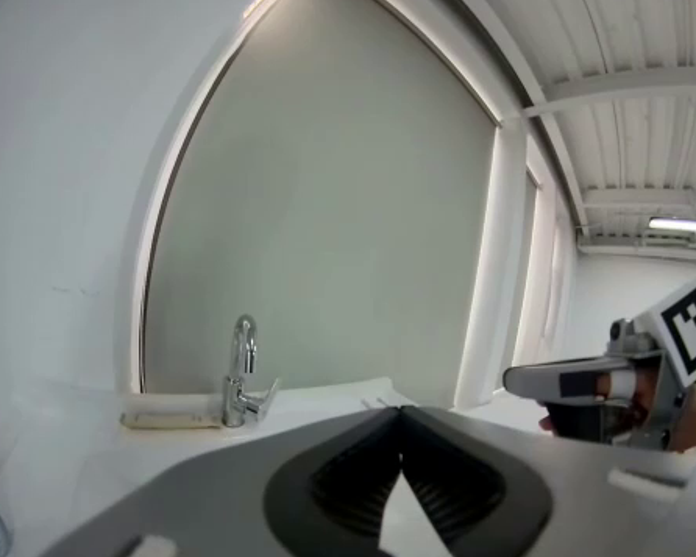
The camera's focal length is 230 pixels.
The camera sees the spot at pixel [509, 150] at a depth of 4.3 ft.
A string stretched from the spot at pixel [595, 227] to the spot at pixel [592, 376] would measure 14.3 ft.
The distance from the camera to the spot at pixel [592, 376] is 0.4 ft.
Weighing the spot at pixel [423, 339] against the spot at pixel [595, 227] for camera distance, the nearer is the spot at pixel [423, 339].
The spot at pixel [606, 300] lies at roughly 7.8 ft from the camera.
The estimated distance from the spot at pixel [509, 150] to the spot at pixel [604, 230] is 10.3 ft.
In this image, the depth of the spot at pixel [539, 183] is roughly 6.1 ft.
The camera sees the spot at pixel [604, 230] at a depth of 7.9 ft.
